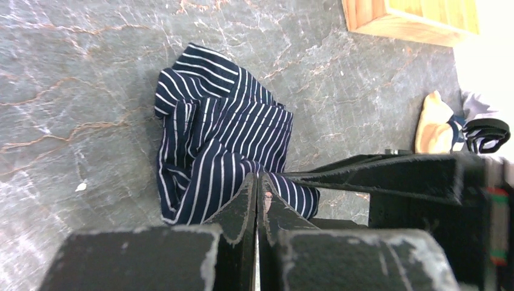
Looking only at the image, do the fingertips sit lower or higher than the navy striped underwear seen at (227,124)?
In the image, the fingertips appear lower than the navy striped underwear seen at (227,124).
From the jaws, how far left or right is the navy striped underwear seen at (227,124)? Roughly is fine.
Maybe 0.02 meters to the left.
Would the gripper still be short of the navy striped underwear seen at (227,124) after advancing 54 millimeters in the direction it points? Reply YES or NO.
NO.
